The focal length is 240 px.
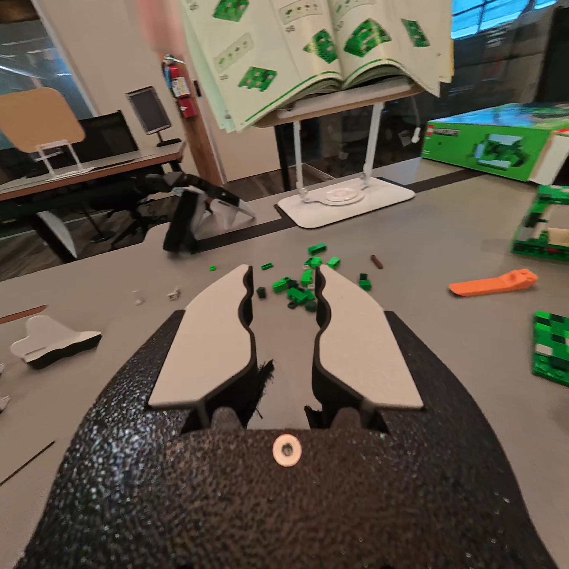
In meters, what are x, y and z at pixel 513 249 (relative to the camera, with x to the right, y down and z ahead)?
(0.256, -0.039, 0.267)

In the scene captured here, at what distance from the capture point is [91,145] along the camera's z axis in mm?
2078

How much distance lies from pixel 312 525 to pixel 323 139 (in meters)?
4.171

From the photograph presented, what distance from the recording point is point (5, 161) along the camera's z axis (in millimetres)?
2868

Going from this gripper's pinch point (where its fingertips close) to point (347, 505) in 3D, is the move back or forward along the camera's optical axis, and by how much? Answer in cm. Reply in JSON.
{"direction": "back", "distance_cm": 10.2}

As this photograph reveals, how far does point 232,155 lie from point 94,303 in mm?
3621

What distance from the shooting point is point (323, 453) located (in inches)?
1.93

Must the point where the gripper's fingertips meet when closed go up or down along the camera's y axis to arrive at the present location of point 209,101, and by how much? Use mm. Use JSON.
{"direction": "up", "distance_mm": 249}

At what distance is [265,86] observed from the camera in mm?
295

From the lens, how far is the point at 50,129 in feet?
4.085

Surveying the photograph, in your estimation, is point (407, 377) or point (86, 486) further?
point (407, 377)

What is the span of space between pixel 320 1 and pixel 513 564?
454mm

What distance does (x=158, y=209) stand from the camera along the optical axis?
3111 millimetres

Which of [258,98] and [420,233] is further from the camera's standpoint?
[420,233]

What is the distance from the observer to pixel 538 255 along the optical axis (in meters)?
0.257

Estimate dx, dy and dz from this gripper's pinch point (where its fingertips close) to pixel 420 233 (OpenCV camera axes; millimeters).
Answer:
(189, -63, 189)

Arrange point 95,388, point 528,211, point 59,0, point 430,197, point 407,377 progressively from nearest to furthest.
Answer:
point 407,377
point 95,388
point 528,211
point 430,197
point 59,0

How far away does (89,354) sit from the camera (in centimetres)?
29.2

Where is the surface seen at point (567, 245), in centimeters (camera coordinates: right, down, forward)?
(28.3, -3.9, 23.9)

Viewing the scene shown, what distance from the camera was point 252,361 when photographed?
73 mm

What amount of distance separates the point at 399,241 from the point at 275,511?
0.340 m

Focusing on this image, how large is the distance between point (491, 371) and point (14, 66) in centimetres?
446.5

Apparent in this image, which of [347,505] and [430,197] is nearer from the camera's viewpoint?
[347,505]

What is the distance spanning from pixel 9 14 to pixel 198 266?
411.8 centimetres

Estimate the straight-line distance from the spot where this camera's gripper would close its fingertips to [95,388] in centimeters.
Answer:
21.5

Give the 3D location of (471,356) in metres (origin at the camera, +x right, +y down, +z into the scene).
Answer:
(0.145, 0.056, 0.185)

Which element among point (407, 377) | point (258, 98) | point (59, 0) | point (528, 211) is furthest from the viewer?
point (59, 0)
